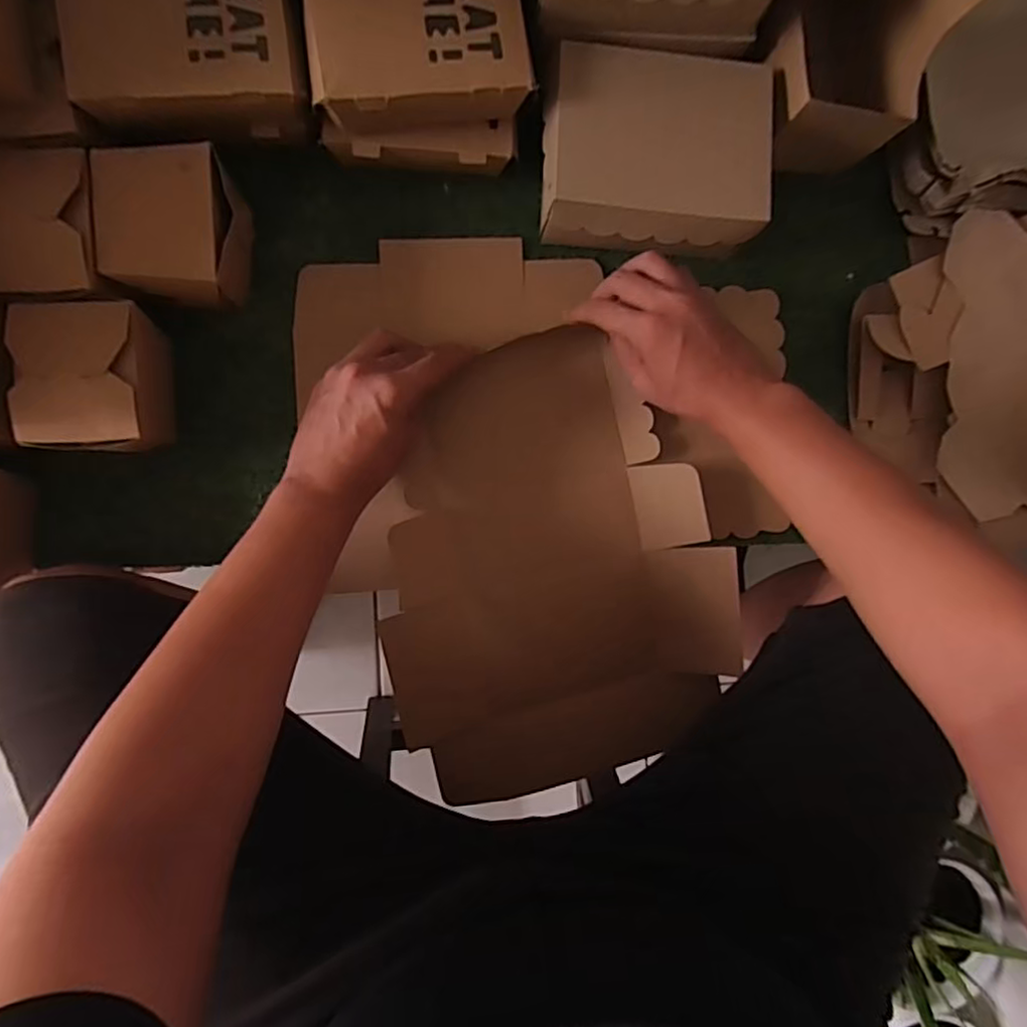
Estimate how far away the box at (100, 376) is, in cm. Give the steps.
Edge pixels: (7, 391), (174, 390)
Real size ≈ 12.3 cm
Size in pixels = √((174 − 7)² + (391 − 390)²) = 167 px
Focal length ≈ 640 px
Distance from the camera = focal length × real size ÷ size in pixels = 640 × 12.3 ÷ 167 = 47.1 cm
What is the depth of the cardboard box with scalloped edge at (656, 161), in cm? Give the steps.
Edge pixels: (542, 148), (773, 148)
Real size ≈ 18.0 cm
Size in pixels = 773 − 542 = 231 px
Distance from the camera = focal length × real size ÷ size in pixels = 640 × 18.0 ÷ 231 = 49.9 cm
